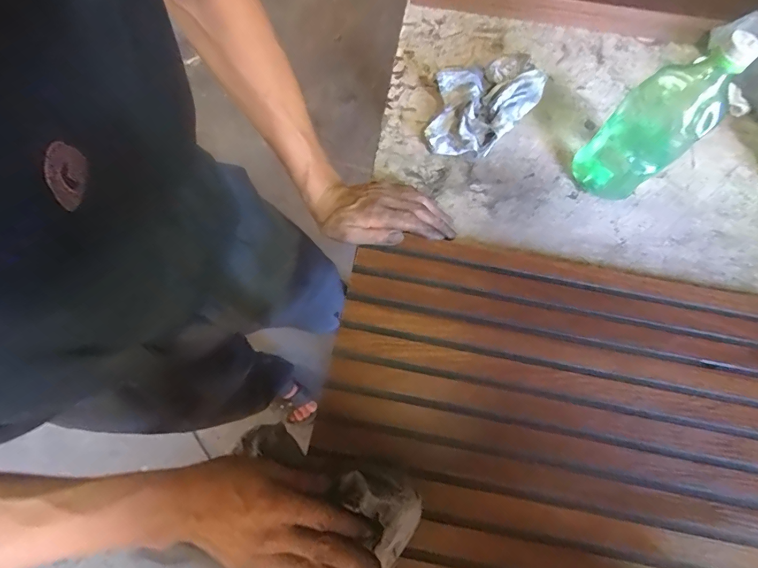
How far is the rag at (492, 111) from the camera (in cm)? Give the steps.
Endpoints: (435, 80), (547, 80)
Physical size ~ 15.2 cm
Size in the image = 547 - 435 = 112 px
Focal length ~ 420 px
Distance = focal length * physical size / size in the image = 420 * 15.2 / 112 = 57.0 cm
